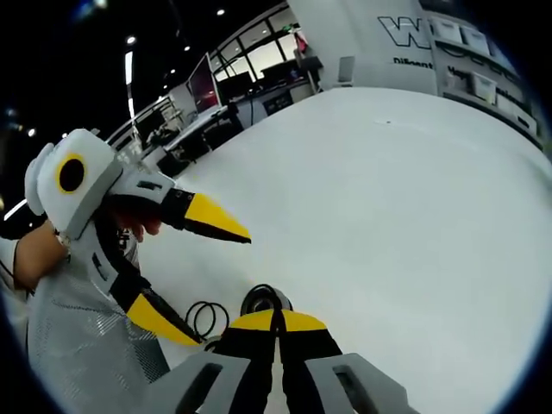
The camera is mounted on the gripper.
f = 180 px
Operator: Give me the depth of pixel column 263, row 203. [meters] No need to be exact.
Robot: Roughly 0.26 meters
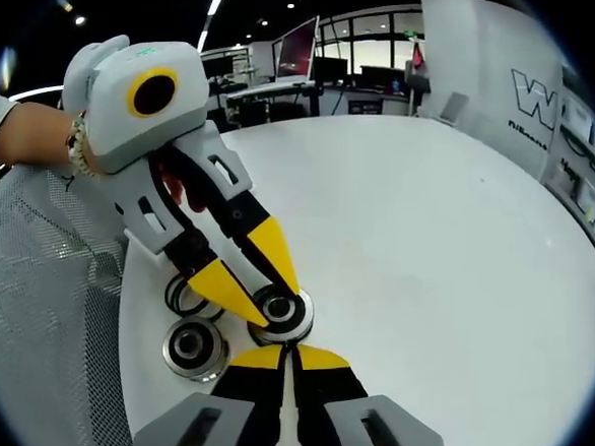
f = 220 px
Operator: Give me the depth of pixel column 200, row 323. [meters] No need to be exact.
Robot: Roughly 0.11 meters
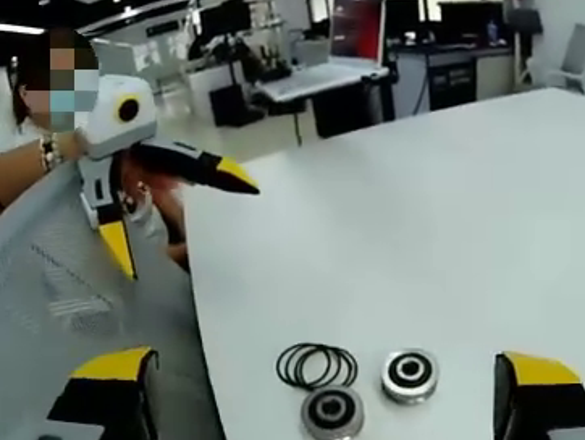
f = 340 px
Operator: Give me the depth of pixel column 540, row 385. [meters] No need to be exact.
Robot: Roughly 0.07 meters
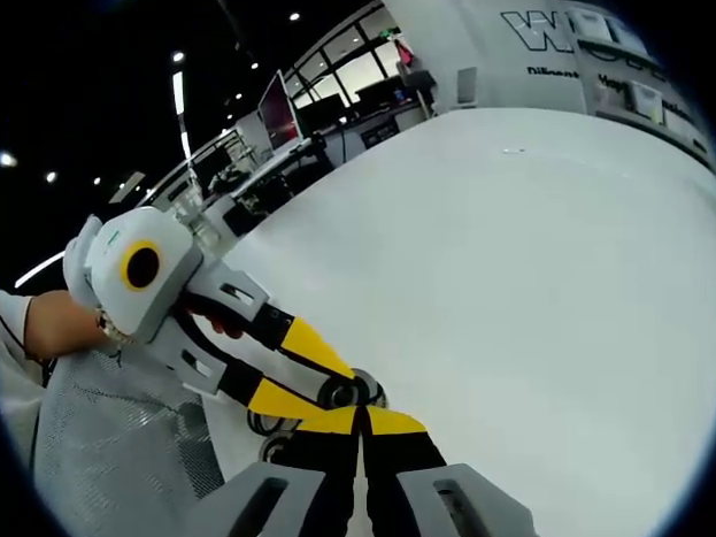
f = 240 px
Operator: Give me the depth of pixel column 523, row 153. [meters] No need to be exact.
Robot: Roughly 0.32 meters
